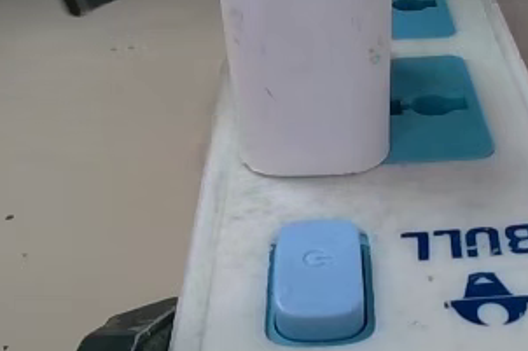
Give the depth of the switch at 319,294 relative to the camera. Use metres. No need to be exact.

Roughly 0.08 m from the viewpoint.

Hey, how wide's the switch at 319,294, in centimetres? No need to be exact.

Looks like 1 cm.

